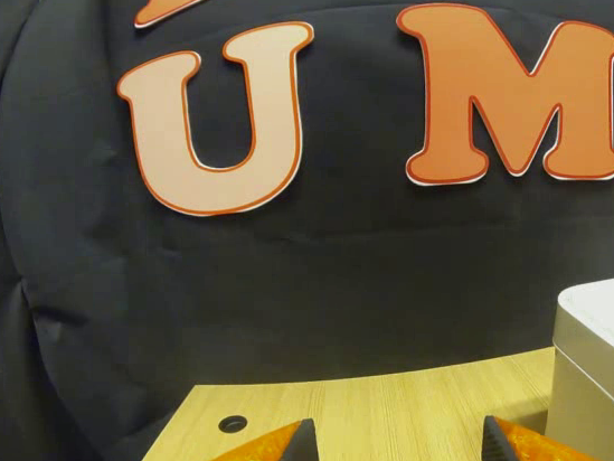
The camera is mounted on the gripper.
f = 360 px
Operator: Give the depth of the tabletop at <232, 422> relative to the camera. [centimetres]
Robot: 55.7 centimetres
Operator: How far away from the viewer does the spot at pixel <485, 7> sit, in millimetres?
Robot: 369 millimetres
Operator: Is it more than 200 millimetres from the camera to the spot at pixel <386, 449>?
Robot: yes
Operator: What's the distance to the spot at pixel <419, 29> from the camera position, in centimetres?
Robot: 39.8 centimetres
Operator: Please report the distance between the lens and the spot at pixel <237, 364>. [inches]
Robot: 24.7 inches
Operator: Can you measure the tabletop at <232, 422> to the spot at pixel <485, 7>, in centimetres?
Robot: 86.5 centimetres
